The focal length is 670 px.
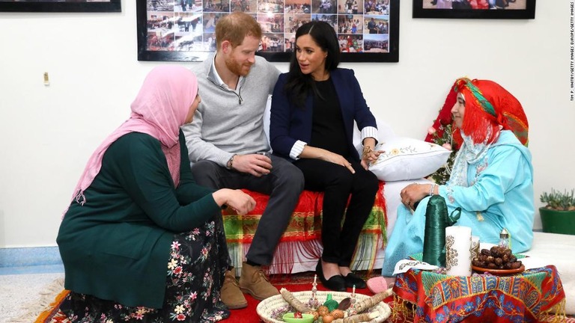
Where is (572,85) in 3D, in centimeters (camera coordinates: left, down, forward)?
(-178, -47, 416)

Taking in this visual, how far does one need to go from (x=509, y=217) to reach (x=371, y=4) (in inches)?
65.8

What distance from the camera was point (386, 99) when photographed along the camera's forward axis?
4016 millimetres

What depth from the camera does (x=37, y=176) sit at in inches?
149

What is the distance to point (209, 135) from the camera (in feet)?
11.0

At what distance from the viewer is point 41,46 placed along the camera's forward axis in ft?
12.2

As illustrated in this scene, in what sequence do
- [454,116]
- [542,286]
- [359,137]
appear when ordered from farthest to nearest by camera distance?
1. [359,137]
2. [454,116]
3. [542,286]

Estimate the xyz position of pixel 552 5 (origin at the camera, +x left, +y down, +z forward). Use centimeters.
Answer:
(-162, -95, 408)

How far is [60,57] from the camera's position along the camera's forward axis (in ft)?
12.3

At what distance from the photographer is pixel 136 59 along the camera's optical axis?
3807 mm

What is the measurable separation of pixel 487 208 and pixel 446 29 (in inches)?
61.2

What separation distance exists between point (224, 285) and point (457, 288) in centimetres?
106

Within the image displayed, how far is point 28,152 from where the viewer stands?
12.4ft

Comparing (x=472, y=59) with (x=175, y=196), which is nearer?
(x=175, y=196)

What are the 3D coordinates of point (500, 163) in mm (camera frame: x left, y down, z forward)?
(-876, 8, 2742)

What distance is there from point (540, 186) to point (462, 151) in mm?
1394

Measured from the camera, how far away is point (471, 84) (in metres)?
2.92

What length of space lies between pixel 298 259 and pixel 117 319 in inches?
43.3

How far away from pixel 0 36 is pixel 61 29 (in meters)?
0.33

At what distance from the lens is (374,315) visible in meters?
2.42

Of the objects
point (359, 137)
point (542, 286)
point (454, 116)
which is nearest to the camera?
point (542, 286)

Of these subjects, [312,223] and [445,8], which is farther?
[445,8]

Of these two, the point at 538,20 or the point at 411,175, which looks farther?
the point at 538,20
